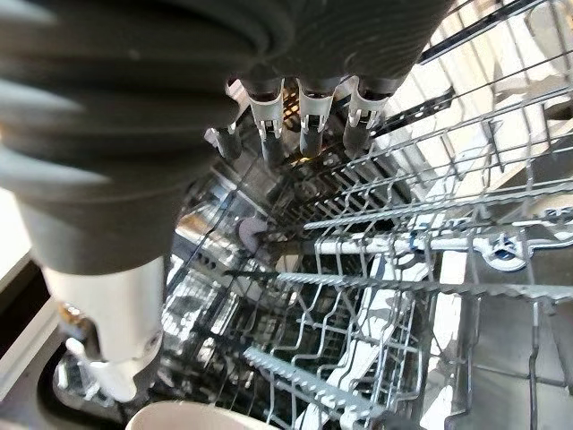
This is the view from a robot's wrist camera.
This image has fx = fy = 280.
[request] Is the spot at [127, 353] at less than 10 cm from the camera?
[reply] Yes.
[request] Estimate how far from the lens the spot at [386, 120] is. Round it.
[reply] Approximately 46 cm.
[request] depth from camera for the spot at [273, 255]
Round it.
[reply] I'd estimate 45 cm.
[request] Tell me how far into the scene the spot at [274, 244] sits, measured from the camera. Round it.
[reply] Around 44 cm.
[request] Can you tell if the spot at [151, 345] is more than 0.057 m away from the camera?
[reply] Yes.
